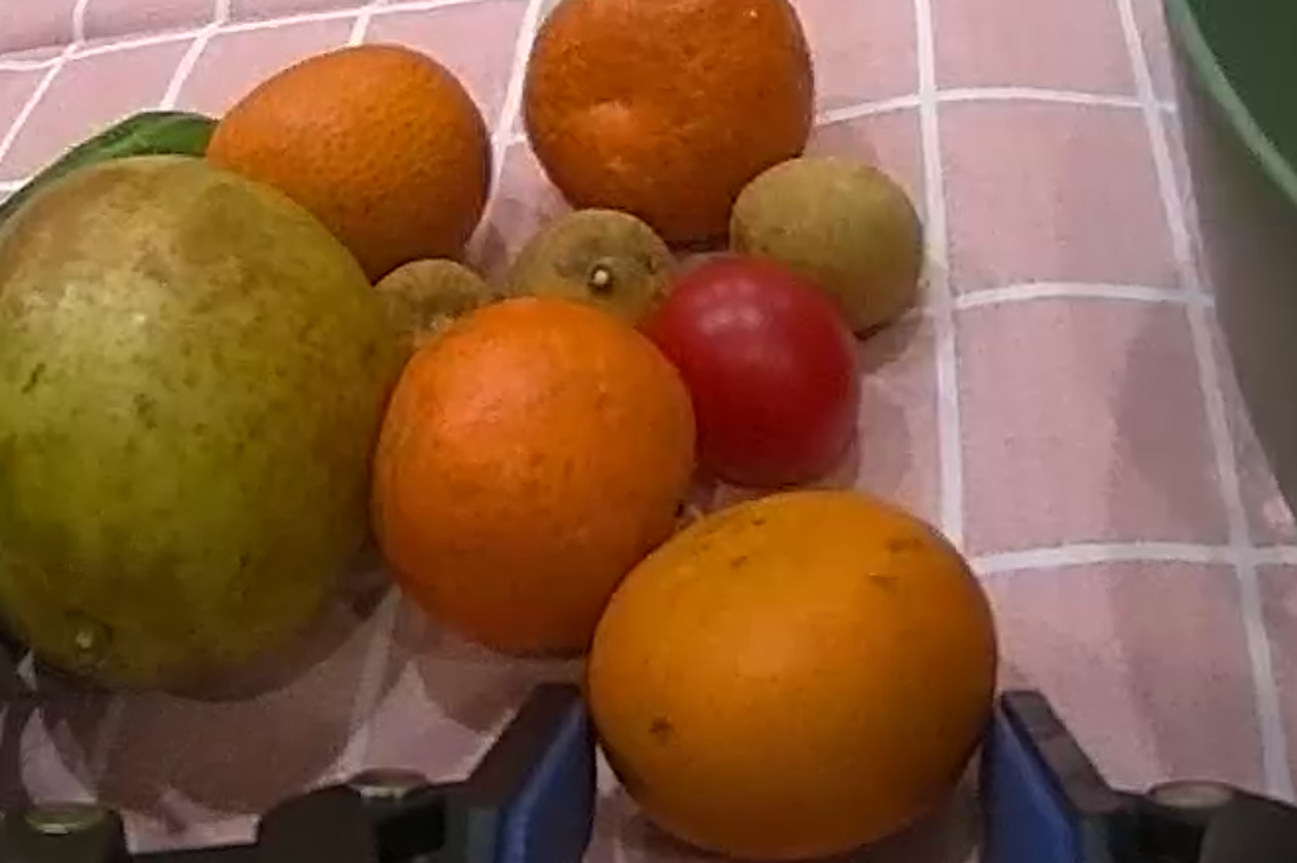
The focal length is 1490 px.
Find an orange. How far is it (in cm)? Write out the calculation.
Position in the image: (797, 670)
Endpoints: (732, 509), (858, 845)
Apparent size = √((858 - 732)² + (845 - 509)²) = 359 px
Physical size ≈ 3.5 cm
Depth = focal length · physical size / apparent size = 1490 · 3.5 / 359 = 14.5 cm
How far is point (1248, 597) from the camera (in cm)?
18.8
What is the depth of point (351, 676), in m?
0.196
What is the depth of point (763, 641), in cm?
13.4
